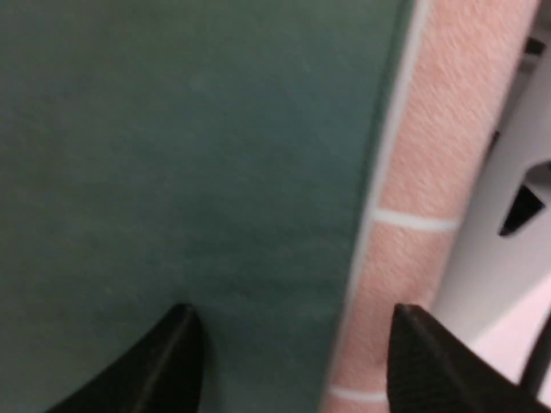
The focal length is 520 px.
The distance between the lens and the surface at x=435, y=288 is 118 mm.
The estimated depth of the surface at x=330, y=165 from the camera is 101 mm.
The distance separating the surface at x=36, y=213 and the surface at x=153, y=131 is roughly 28 mm.
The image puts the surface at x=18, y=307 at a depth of 109 mm.
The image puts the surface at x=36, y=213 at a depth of 100 mm.
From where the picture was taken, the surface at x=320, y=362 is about 121 mm away.
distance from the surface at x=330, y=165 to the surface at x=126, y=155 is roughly 39 mm
